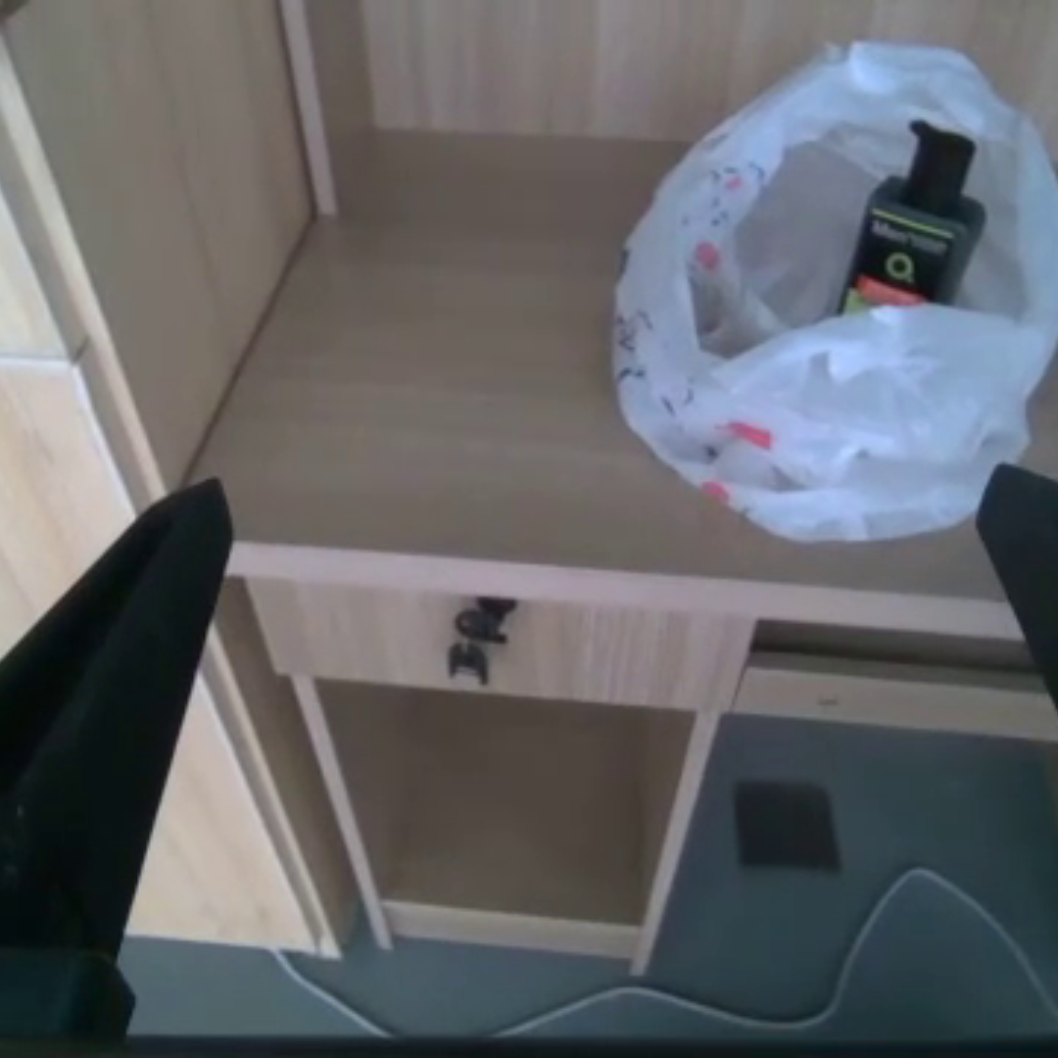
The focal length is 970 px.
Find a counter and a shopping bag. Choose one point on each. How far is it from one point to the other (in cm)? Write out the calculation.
Counter: pixel (454, 439), depth ≈ 55.4 cm
Shopping bag: pixel (836, 324), depth ≈ 40.6 cm
Offset in the image plane ≈ 17.3 cm
Depth offset = 55.4 − 40.6 = 14.8 cm
Distance = √(offset in the image plane² + depth offset²) = √(17.3² + 14.8²) = 22.8 cm
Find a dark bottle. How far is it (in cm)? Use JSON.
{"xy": [909, 230], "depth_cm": 54.8}
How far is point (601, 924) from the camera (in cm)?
93.9
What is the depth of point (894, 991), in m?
1.00
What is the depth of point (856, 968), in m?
1.01
